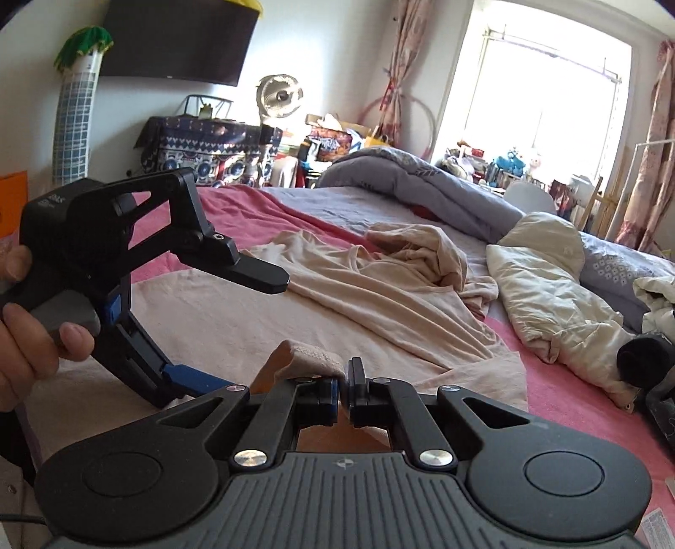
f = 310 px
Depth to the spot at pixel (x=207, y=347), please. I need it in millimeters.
about 258 mm
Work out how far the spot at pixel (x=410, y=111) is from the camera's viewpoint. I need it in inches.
about 92.6 in
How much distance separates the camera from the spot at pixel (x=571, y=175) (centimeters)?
about 192.7 cm
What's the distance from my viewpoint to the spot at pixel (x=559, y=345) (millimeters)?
about 423 mm
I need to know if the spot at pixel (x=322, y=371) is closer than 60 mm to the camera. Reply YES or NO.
NO
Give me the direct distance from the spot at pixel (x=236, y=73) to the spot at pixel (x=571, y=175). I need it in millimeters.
about 2509 mm
